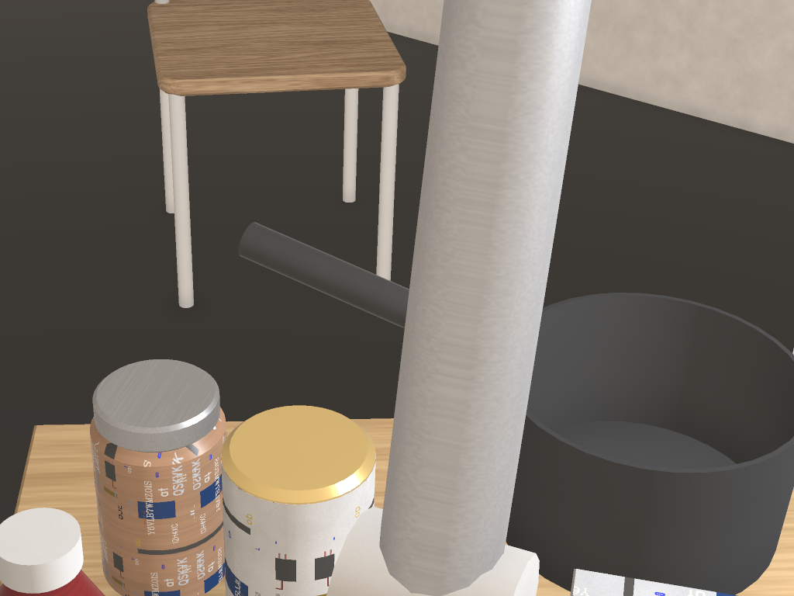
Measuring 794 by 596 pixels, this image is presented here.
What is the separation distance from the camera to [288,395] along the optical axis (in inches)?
93.69

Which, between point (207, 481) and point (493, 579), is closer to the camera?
point (493, 579)

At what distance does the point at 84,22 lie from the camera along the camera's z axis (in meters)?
3.845

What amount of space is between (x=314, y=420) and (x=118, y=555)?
12.5 centimetres

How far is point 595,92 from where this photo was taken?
3.567 meters

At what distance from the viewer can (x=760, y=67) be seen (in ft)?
10.870

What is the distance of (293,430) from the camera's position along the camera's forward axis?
670 millimetres

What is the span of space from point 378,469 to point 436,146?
1.342 ft

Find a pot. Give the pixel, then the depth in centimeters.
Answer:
[631, 410], 86.1 centimeters

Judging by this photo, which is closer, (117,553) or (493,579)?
(493,579)

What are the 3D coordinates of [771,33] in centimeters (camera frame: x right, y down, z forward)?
(88.6, -62.4, 326.2)

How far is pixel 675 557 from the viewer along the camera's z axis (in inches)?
27.94

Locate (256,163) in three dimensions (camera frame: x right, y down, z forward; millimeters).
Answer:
(-320, -306, 3140)

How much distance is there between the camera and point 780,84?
3303 mm

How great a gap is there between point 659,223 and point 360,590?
2.553 m

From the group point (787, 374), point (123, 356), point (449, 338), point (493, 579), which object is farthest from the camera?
point (123, 356)

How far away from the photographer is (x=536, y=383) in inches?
32.50

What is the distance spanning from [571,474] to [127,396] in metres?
0.226
